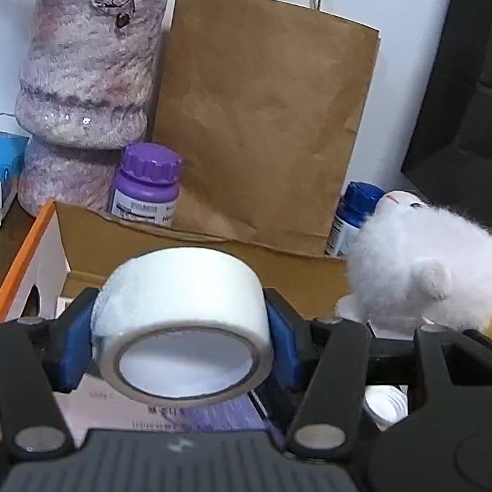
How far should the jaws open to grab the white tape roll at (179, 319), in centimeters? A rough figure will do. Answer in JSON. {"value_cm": 5}
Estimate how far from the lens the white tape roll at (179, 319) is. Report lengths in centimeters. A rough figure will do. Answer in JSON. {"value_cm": 11}
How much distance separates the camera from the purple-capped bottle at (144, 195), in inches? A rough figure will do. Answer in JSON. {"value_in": 17}
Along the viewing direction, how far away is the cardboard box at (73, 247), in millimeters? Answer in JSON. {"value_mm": 385}
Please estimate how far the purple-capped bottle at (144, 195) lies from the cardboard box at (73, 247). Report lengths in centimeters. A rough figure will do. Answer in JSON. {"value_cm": 8}
